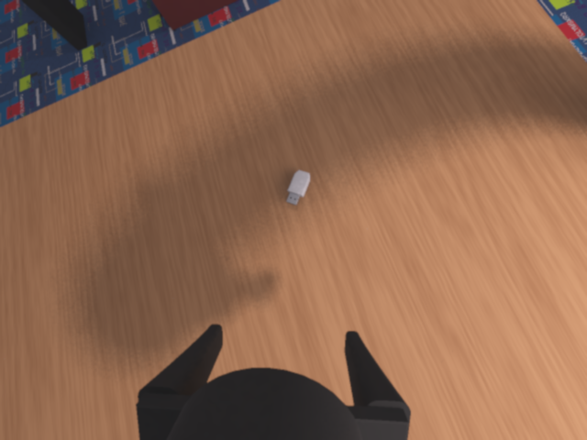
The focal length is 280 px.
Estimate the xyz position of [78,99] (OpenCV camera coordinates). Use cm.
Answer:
(-32.3, -18.1, 41.9)

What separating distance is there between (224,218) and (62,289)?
0.734 feet

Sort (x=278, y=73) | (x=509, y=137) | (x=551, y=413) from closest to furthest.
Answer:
(x=551, y=413) → (x=509, y=137) → (x=278, y=73)

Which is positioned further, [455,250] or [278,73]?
[278,73]

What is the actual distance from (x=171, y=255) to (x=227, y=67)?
0.261m

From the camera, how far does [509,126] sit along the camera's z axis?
0.961 ft

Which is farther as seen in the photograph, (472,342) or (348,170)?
(348,170)

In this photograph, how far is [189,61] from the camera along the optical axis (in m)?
0.396

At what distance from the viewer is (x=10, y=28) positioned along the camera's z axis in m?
1.588

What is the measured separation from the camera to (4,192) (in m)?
0.403

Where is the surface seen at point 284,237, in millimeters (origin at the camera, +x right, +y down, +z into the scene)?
(-10, 20, 309)

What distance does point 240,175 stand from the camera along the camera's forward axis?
13.31 inches

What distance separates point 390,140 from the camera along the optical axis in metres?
0.313

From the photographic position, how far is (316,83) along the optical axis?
34.9cm

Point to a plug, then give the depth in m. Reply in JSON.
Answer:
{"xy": [298, 187], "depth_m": 0.312}

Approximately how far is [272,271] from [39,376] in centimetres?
30.1

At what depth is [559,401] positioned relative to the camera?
23.2 centimetres

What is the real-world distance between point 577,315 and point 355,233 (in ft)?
0.663
